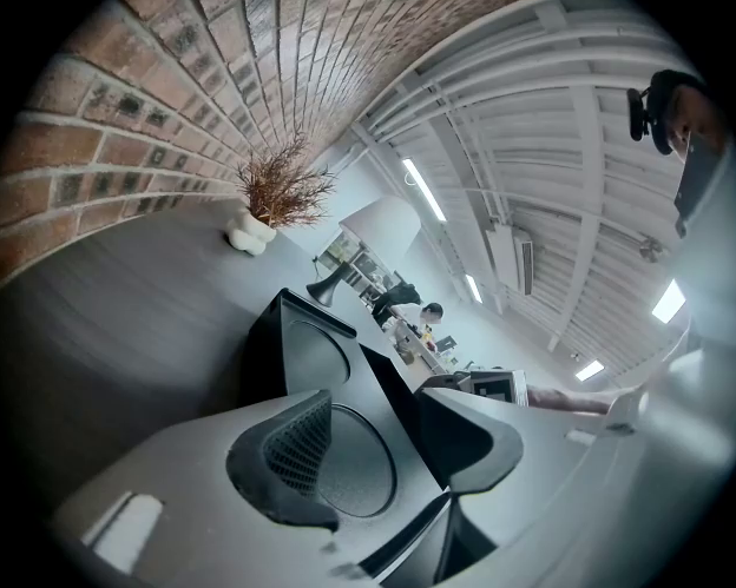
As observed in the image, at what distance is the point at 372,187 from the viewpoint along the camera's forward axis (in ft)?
10.708

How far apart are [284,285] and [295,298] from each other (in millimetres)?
228

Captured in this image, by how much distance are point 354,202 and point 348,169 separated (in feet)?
2.137

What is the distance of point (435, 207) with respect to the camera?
2594mm

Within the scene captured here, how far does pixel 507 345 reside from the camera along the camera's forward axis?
3.425 m

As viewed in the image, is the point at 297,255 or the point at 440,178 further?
the point at 440,178

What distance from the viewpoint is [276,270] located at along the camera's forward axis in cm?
43.2

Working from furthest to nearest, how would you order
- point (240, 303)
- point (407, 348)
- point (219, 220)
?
point (407, 348) > point (219, 220) > point (240, 303)

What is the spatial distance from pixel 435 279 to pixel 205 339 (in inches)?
182.08

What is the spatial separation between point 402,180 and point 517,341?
4.291m

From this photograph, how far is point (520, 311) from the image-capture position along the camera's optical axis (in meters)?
3.521

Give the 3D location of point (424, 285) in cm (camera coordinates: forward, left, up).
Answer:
(434.4, -140.3, 21.0)

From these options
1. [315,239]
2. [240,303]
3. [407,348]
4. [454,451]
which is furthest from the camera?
[315,239]

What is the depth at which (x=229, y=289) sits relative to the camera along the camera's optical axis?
238 millimetres

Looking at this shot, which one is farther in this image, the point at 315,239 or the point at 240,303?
the point at 315,239

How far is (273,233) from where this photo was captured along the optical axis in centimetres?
38.0

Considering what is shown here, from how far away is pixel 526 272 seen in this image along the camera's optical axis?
2.257 meters

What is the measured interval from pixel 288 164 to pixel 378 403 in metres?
0.434

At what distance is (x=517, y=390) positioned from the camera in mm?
164

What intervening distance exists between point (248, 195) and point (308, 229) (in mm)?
3330

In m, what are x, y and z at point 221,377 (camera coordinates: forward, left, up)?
(0.134, 0.142, -0.080)

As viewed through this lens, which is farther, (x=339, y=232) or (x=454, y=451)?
(x=339, y=232)

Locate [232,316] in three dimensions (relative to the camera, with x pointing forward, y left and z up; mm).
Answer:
(207, 183, -30)
